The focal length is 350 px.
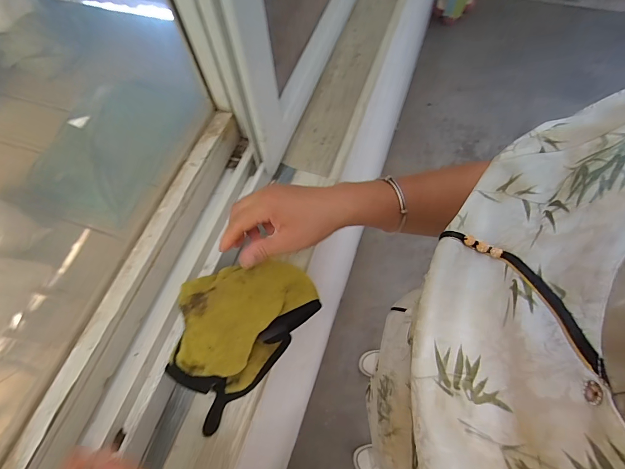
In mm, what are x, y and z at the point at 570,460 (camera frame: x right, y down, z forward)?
(130, 114, 174)

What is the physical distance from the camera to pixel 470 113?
5.860 feet

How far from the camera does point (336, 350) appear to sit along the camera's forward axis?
4.169 feet

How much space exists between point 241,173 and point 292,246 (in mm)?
188

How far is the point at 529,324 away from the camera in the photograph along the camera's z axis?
0.702ft

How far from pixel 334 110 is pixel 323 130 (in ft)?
0.160

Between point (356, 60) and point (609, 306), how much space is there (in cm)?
58.2

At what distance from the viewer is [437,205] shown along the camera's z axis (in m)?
0.386

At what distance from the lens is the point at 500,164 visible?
0.954 feet

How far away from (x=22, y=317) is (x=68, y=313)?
0.239 meters

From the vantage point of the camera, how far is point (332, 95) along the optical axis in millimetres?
598

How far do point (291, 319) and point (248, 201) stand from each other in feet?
0.500

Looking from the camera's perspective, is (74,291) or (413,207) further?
(74,291)

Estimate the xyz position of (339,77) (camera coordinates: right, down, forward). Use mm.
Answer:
(47, -278, 610)

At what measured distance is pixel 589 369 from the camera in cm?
17.9

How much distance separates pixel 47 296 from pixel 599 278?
270.0cm

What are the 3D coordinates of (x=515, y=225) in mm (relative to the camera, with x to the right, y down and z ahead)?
(158, -7, 268)

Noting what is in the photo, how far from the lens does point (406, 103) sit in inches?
66.75

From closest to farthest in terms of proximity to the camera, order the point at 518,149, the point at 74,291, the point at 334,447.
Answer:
the point at 518,149, the point at 334,447, the point at 74,291

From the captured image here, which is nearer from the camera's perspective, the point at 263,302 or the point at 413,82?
the point at 263,302

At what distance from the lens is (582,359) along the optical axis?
0.599ft

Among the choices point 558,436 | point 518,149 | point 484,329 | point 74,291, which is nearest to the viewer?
point 558,436

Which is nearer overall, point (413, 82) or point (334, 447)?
point (334, 447)
